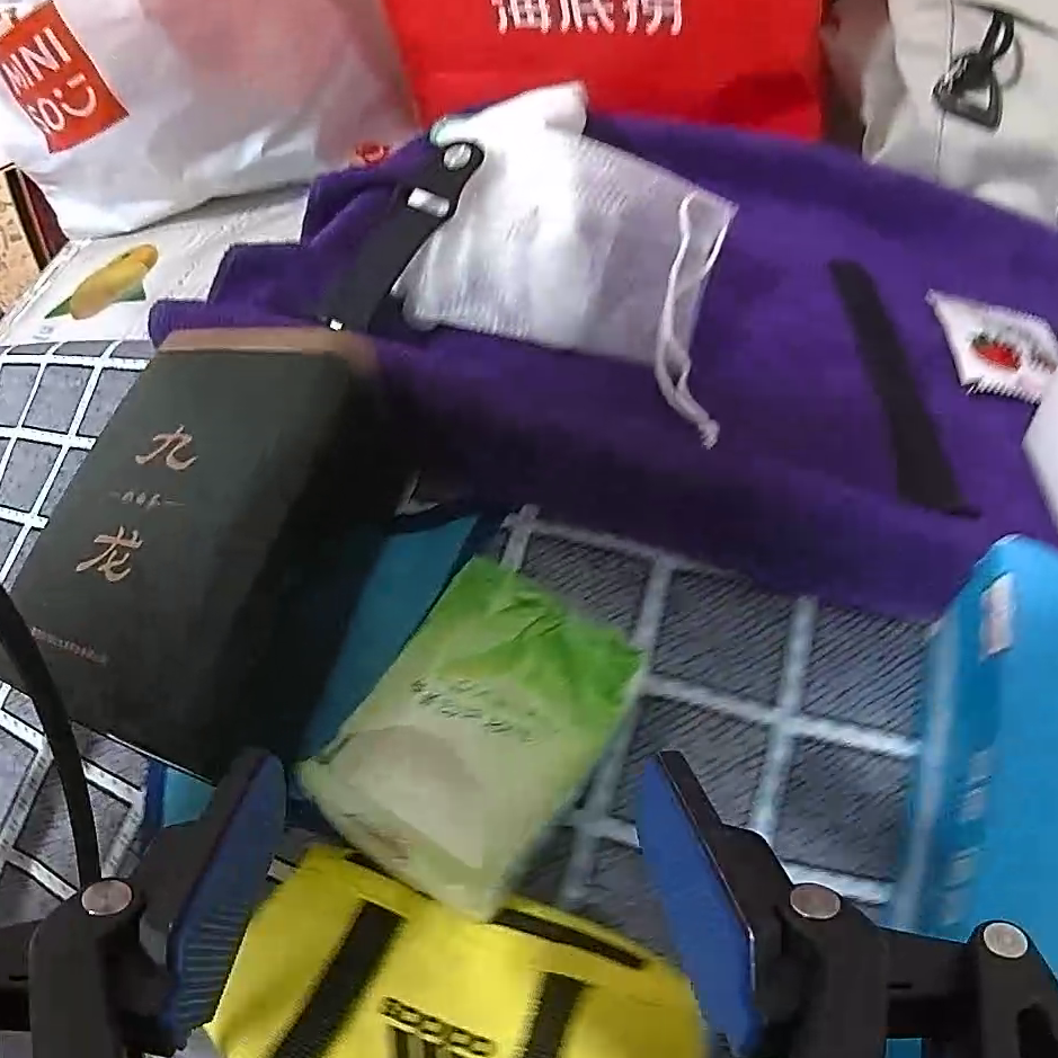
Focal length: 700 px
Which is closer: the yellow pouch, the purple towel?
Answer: The yellow pouch.
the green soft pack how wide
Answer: 5.2 cm.
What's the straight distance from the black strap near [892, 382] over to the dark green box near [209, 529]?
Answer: 22.4 cm.
